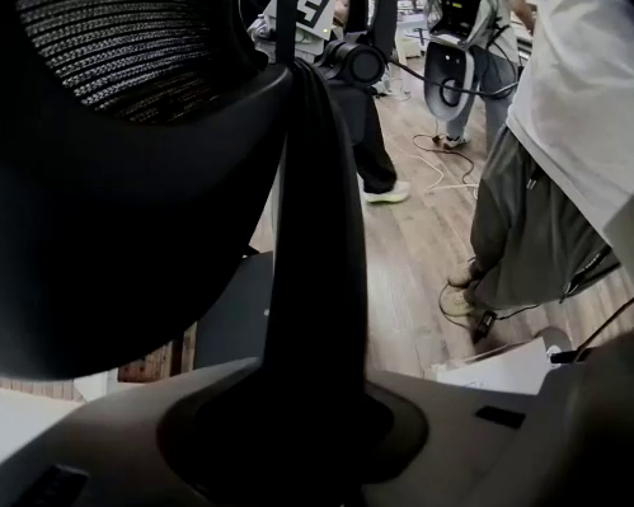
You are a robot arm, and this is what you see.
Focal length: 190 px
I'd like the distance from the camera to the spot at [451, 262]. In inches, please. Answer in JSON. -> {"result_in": 39.4}
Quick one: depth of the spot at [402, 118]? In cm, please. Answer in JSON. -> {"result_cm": 172.4}
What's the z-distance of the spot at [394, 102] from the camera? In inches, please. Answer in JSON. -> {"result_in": 75.6}
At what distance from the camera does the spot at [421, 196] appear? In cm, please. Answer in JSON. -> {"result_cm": 125.4}
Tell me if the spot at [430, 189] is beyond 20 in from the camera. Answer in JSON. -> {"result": true}
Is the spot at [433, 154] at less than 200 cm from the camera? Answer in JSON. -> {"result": true}
